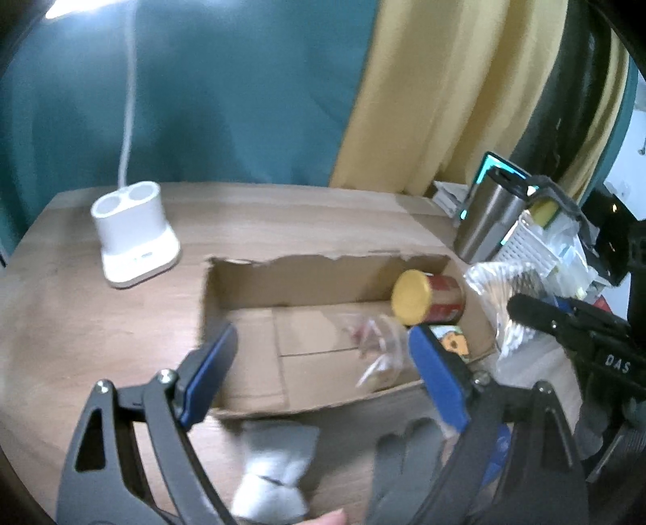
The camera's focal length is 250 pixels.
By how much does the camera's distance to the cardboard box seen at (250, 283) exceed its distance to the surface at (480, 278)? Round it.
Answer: ~6 centimetres
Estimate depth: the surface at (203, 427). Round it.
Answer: ~15 centimetres
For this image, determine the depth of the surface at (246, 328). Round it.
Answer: ~22 centimetres
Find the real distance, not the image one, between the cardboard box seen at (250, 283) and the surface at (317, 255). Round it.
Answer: ~6 centimetres
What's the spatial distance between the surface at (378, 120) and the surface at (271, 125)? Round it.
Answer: ~17 centimetres
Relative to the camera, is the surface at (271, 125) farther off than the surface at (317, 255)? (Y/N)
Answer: Y
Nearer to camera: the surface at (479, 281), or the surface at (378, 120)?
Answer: the surface at (479, 281)
